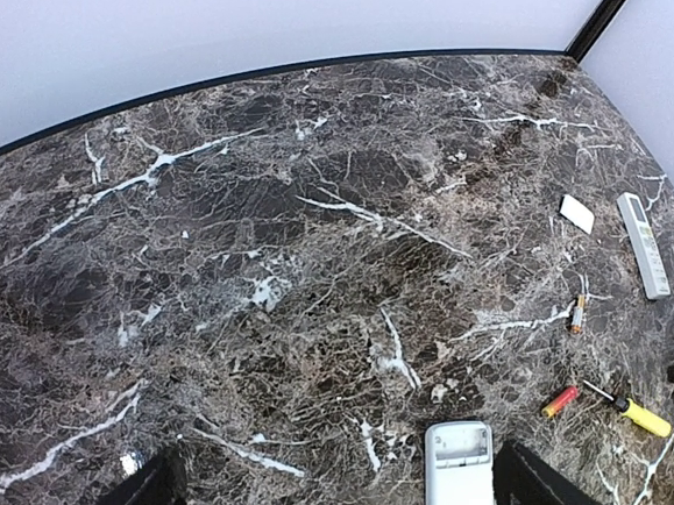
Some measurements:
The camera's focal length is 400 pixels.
> Which has more distance from the camera: the spot at pixel (480, 375) or the small flat white cover located at (575, 213)?
A. the spot at pixel (480, 375)
B. the small flat white cover located at (575, 213)
B
> Which has more distance from the camera: the spot at pixel (368, 6) or the gold-and-black battery located at (576, 315)?
A. the spot at pixel (368, 6)
B. the gold-and-black battery located at (576, 315)
A
> Which has more distance from the camera: the spot at pixel (598, 120) or the spot at pixel (56, 161)?
A. the spot at pixel (598, 120)
B. the spot at pixel (56, 161)
A
> Which has more distance from the camera: the spot at pixel (310, 125) or the spot at pixel (530, 126)?
A. the spot at pixel (310, 125)
B. the spot at pixel (530, 126)
B
